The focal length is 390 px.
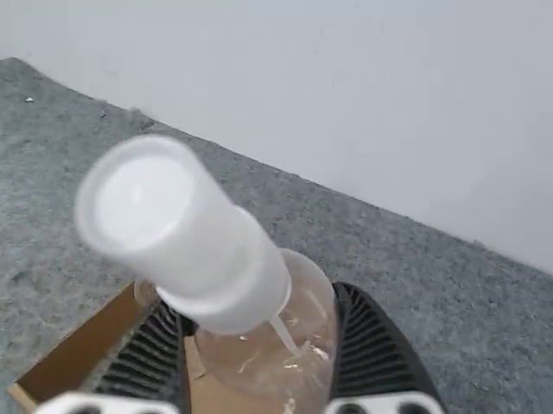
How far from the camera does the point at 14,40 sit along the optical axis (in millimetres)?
541

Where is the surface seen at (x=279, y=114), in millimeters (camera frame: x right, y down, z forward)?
(-6, -98, 407)

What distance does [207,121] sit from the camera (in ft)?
1.50

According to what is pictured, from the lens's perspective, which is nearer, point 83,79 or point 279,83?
point 279,83

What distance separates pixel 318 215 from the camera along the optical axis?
403 millimetres

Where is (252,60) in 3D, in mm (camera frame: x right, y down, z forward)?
(-31, -145, 383)

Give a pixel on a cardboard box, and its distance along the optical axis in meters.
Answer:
(78,348), 0.251 meters

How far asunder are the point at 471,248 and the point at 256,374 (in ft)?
1.09

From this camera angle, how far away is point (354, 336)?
9.8 cm

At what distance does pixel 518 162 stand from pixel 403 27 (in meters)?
0.14

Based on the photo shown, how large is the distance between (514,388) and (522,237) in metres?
0.14

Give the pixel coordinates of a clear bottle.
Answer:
(301, 323)

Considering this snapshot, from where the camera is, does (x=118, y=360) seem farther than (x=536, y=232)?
No

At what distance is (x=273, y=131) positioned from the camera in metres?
0.42

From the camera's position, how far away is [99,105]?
52.0cm

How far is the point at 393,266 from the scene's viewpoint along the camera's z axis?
360 mm

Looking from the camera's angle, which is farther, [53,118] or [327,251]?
[53,118]

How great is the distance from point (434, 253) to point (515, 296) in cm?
7.6

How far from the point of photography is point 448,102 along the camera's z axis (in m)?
0.31
